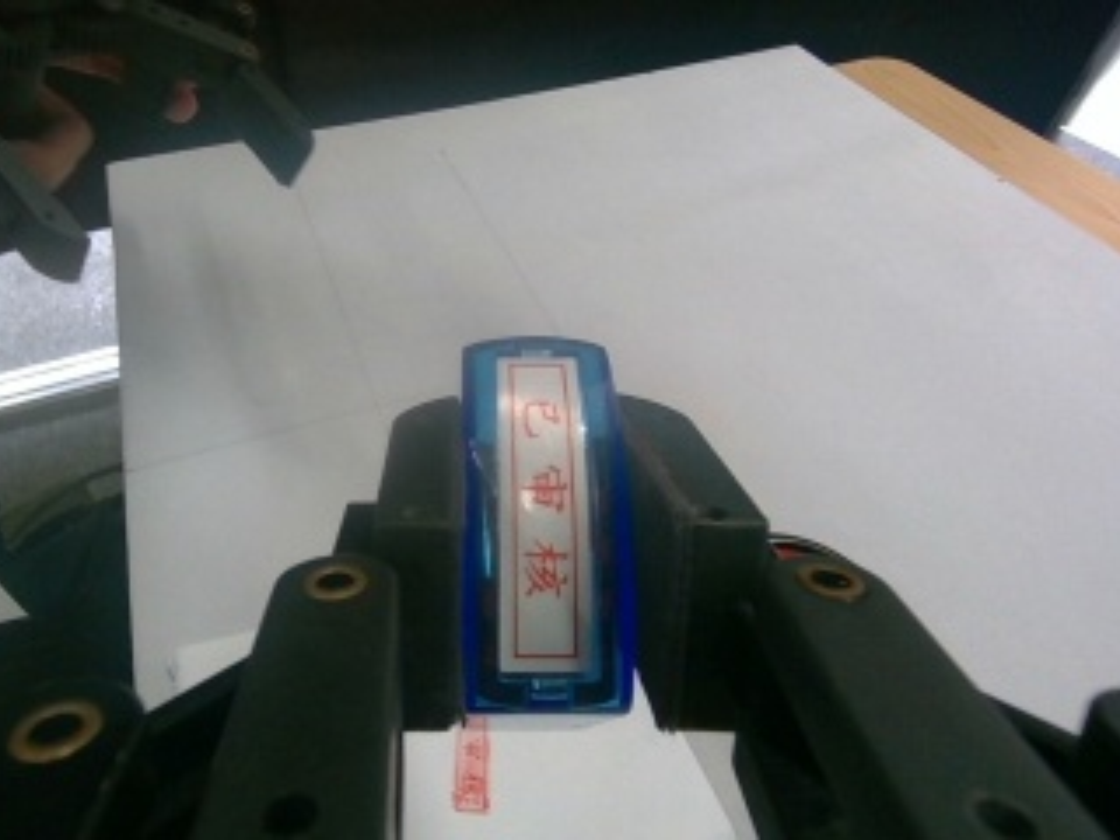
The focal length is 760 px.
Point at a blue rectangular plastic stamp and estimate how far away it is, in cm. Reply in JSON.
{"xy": [547, 575], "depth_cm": 8.8}
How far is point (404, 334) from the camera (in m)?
0.363
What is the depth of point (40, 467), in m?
1.246
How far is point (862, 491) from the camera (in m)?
0.297
